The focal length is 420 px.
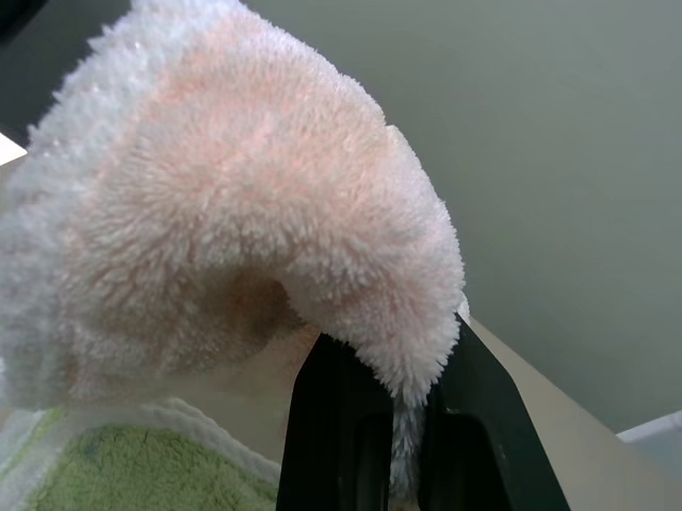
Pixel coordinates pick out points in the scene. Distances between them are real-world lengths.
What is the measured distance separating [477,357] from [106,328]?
0.06 metres

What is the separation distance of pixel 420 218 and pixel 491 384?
1.07 inches

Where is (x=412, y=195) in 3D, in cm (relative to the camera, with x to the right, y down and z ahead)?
(1.0, -0.9, 6.4)

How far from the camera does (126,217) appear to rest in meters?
0.06

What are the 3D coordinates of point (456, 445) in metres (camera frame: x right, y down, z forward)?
(0.016, 0.027, 0.061)

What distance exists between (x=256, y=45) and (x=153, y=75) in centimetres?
1.6

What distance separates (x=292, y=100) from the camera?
6.4cm

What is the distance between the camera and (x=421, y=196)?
0.216 ft

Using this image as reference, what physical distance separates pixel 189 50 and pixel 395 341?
0.05m

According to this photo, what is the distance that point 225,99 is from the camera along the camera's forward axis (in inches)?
2.42

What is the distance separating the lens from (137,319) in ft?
0.20

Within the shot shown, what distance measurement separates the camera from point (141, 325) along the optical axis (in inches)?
2.44

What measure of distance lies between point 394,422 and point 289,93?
0.05 meters

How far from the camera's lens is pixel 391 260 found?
6.0 cm

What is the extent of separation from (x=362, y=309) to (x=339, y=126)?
28 millimetres

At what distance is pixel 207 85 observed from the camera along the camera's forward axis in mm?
62

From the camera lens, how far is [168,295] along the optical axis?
60 millimetres

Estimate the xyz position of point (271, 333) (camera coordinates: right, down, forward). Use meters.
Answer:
(-0.014, 0.015, 0.080)
